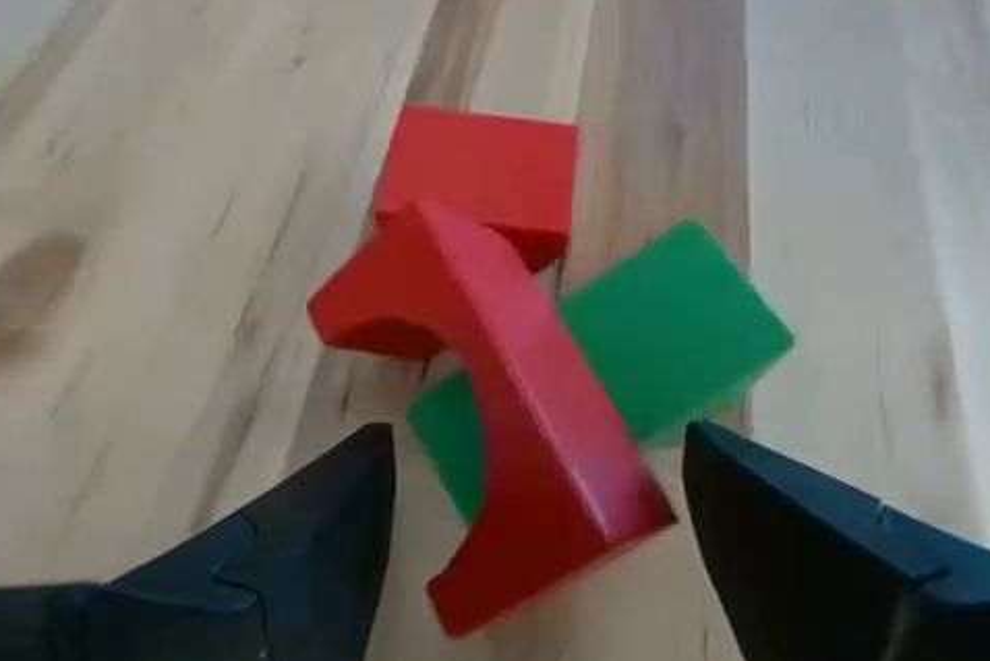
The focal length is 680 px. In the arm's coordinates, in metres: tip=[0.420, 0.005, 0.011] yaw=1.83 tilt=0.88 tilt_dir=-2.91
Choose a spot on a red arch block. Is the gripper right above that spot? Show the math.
Red arch block: pixel (504, 427)
Going straight down, the gripper lands at: (551, 449)
Offset right in the picture ≈ -0.008 m
Offset up in the picture ≈ -0.003 m
Picture right, in the arm's axes = (cos(yaw), sin(yaw)) = (cos(1.83), sin(1.83)) = (-0.256, 0.967)
Picture up, in the arm's axes = (-sin(yaw), cos(yaw)) = (-0.967, -0.256)
Move = offset right × picture right + offset up × picture up = -0.008 × (-0.256, 0.967) + (-0.003) × (-0.967, -0.256) = (0.005, -0.007) m
Target = tip + move = (0.420, 0.005) + (0.005, -0.007) = (0.425, -0.002) m
Length of the move = √(0.005² + (-0.007)²) = 0.009 m
Lined up (within 0.02 m)? 0.009 < 0.02, so yes
